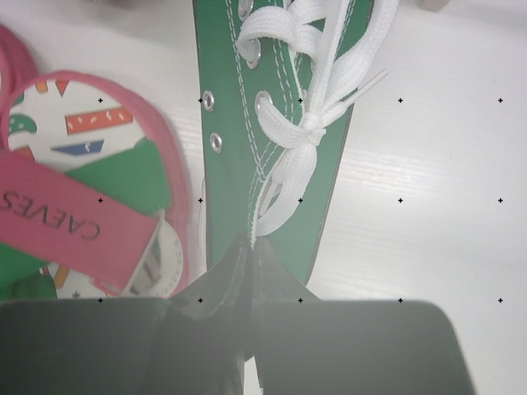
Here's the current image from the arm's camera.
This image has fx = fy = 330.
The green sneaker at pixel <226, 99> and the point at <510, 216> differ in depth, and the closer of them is the green sneaker at pixel <226, 99>.
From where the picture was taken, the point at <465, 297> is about 10.2 in away.
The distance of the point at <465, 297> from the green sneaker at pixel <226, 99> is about 9.8 in.
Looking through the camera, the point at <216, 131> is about 5.4 in away.
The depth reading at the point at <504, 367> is 10.3 in.
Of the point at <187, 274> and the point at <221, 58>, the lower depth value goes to the point at <221, 58>.
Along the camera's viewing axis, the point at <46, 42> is 9.6 in out.
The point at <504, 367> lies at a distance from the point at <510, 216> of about 4.9 in.
